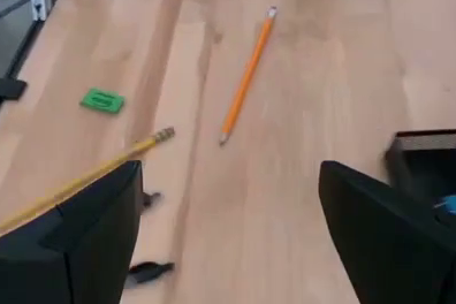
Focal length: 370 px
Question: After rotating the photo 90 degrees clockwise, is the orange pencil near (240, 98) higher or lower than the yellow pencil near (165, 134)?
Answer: lower

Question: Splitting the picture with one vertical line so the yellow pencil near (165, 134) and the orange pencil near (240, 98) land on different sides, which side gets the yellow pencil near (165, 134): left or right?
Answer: left

